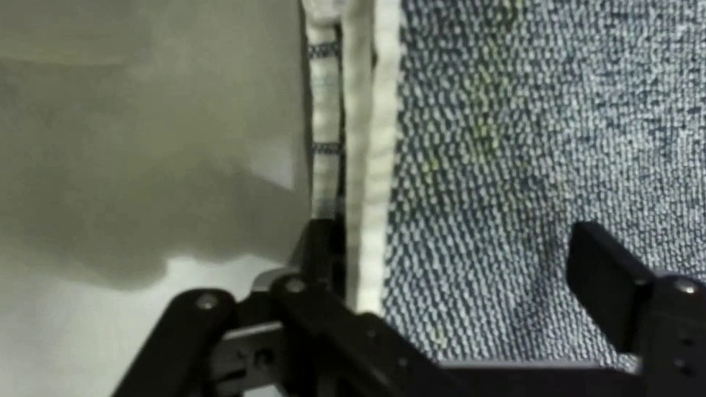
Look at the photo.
Between point <477, 298> and the white fabric hem at pixel <382, 142>, the distance is 0.063m.
A straight line from point <606, 139> to point <668, 348> would be 0.091m long.
Point <442, 345> and point <254, 231> are 0.066m apart.
Judging by eye, point <414, 300> is 0.148m from the camera.
Of point <668, 348> and the white fabric hem at pixel <382, 142>, the lower depth value goes to point <668, 348>.
From where the picture was taken, point <442, 345> is about 0.160m away.
When point <606, 139> and point <333, 10> are compared by distance to the camera, the closer is point <333, 10>.
